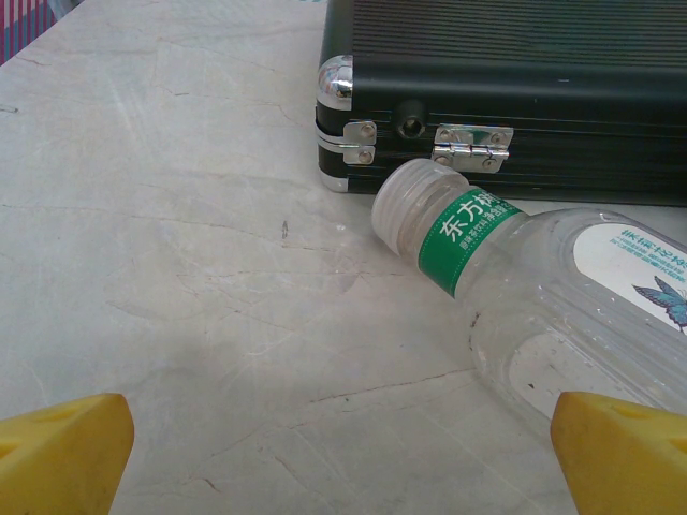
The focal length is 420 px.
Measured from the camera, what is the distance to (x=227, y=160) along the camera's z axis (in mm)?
226

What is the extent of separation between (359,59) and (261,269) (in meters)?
0.094

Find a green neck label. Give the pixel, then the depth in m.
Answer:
(458,239), 0.145 m

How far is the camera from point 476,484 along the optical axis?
132 millimetres

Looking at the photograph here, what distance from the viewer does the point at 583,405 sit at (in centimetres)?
8.3

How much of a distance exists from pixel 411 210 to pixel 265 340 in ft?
0.244

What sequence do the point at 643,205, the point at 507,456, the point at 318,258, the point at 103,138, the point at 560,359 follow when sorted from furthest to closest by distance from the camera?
1. the point at 103,138
2. the point at 643,205
3. the point at 318,258
4. the point at 507,456
5. the point at 560,359

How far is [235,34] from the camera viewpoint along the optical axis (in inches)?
12.50

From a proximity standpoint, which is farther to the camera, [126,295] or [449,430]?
[126,295]

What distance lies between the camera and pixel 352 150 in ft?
0.593

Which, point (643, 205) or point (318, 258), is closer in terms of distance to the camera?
point (318, 258)

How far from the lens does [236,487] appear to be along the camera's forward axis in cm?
13.0

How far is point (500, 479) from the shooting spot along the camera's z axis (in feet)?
0.435

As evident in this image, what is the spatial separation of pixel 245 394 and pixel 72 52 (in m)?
0.292

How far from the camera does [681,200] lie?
0.198 m

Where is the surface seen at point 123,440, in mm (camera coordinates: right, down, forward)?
(-46, 40, 91)

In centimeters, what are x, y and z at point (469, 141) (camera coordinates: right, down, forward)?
(5.5, -4.9, 17.5)

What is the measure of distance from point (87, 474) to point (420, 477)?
9.5 centimetres
